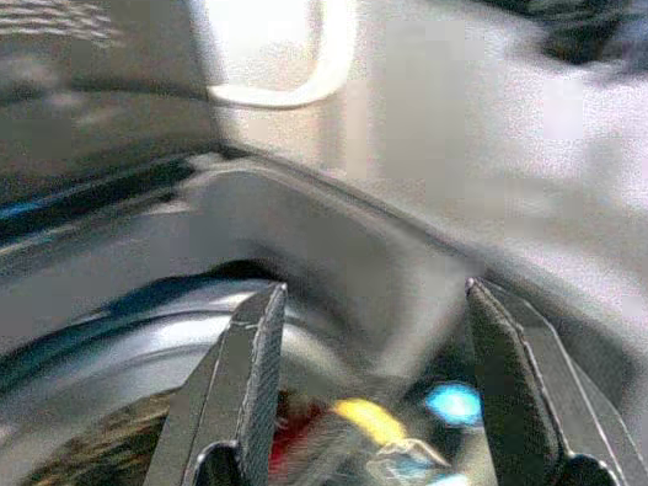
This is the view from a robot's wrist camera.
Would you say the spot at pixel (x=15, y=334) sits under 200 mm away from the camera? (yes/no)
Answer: no
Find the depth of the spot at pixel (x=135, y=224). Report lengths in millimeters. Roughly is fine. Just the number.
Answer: 392
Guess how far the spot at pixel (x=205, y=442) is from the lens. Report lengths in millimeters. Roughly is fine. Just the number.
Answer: 70
